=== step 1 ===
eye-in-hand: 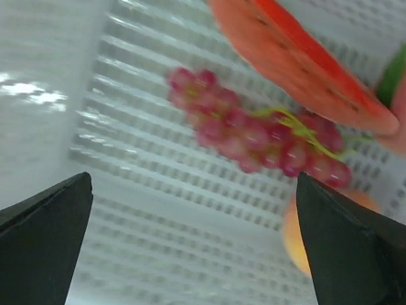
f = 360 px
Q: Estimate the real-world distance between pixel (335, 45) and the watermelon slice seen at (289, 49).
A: 7 cm
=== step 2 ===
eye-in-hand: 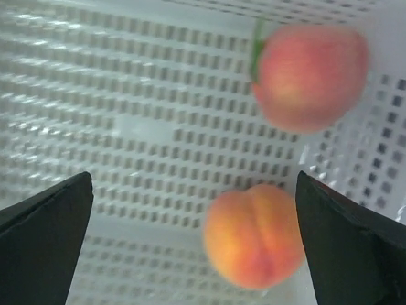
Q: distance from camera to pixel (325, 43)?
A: 21 cm
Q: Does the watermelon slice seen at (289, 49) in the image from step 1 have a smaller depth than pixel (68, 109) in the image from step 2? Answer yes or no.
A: Yes
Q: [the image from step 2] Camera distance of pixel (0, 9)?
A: 26 cm
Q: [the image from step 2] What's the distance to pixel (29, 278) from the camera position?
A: 10 cm
